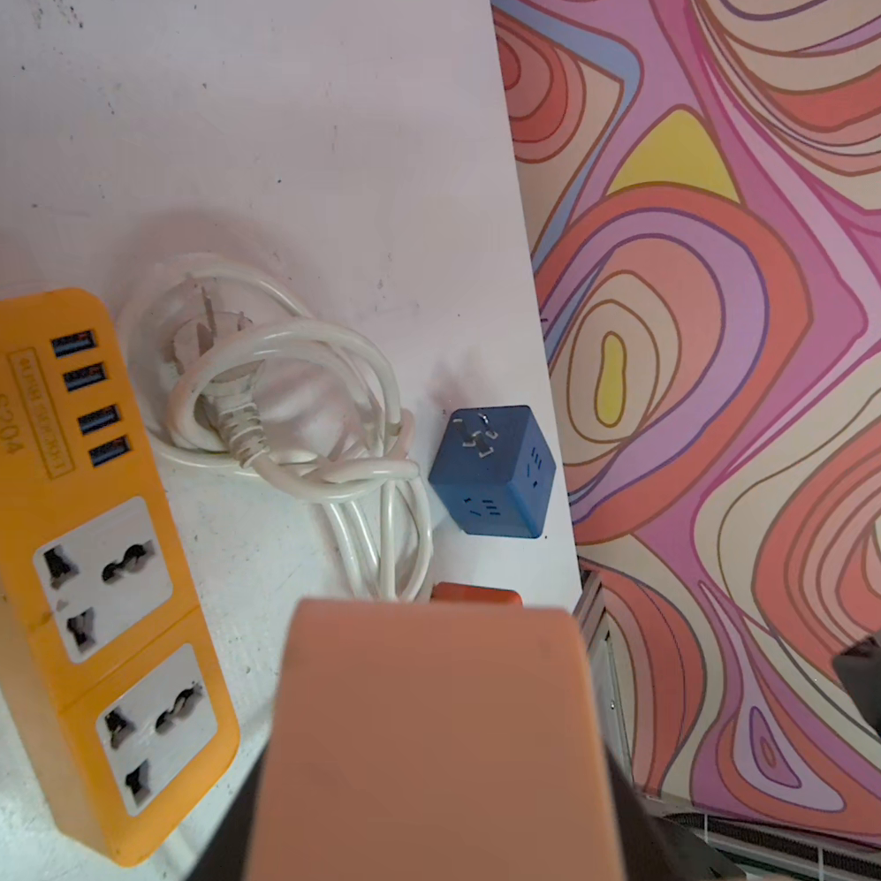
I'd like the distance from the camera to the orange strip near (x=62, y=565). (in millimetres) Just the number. 167
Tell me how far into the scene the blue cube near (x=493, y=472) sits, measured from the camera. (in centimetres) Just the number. 37.7
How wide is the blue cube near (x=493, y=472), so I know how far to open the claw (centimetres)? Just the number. 8.4
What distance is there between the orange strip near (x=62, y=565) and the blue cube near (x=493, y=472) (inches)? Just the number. 10.0
